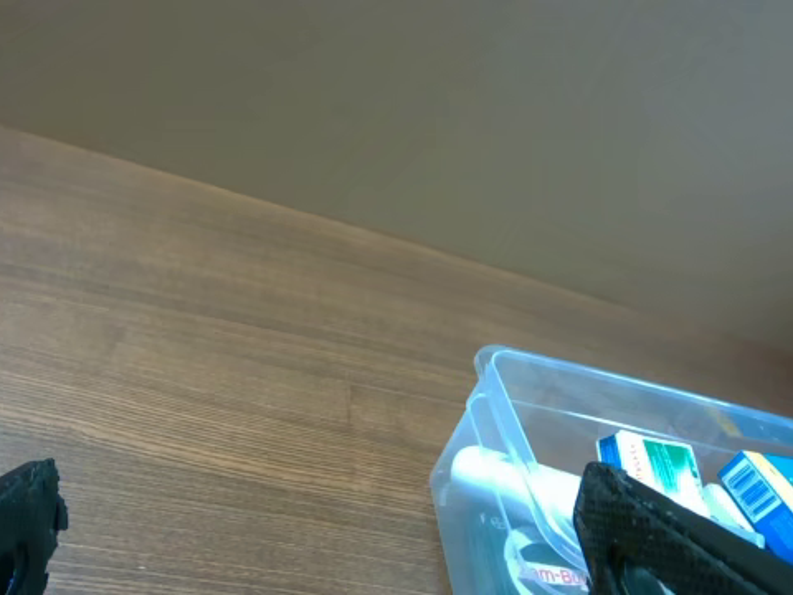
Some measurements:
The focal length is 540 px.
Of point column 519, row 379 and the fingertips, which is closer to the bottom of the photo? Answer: The fingertips
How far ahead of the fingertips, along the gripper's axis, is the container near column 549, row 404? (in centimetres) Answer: 18.5cm
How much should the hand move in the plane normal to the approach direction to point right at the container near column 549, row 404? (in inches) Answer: Right: 5.3in / down: 4.8in
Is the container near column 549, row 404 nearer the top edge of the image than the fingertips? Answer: Yes
